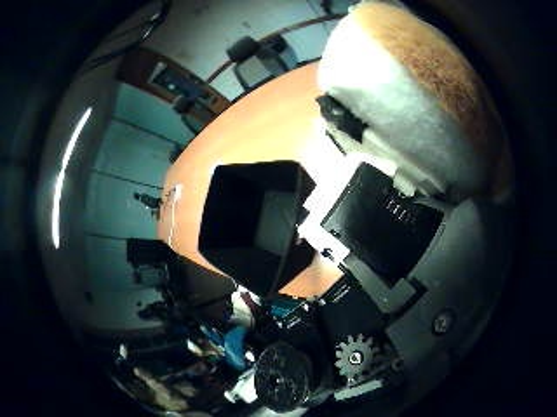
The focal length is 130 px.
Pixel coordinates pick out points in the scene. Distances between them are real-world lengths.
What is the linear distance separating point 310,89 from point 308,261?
2.940 feet

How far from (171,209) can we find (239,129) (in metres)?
1.32

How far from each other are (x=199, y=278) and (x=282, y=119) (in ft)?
9.67

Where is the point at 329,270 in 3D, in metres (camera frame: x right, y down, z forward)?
(0.190, 0.232, 0.416)

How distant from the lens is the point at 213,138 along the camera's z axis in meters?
1.07

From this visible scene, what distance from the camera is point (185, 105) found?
1.16m

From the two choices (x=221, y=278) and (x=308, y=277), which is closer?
(x=308, y=277)

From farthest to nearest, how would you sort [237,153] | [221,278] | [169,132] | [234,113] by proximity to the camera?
[169,132] > [221,278] > [234,113] > [237,153]

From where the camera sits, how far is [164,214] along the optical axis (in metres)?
1.56

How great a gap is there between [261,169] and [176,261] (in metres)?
3.80

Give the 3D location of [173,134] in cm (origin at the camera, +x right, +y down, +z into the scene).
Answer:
(-356.5, -244.6, 341.4)

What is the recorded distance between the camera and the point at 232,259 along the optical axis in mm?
373

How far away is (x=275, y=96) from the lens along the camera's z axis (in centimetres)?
73.2

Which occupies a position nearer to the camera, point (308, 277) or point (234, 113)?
point (308, 277)

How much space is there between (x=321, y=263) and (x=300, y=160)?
1.405 feet

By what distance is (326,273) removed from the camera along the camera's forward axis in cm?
41.9

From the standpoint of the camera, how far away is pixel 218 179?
395 mm

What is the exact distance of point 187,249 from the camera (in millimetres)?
978

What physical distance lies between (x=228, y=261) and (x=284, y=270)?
0.20 m

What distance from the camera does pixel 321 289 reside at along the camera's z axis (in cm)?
41.5

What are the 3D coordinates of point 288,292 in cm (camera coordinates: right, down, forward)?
(4.9, 36.2, 47.6)

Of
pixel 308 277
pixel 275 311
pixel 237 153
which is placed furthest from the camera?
pixel 237 153

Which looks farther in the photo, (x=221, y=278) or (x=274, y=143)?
(x=221, y=278)
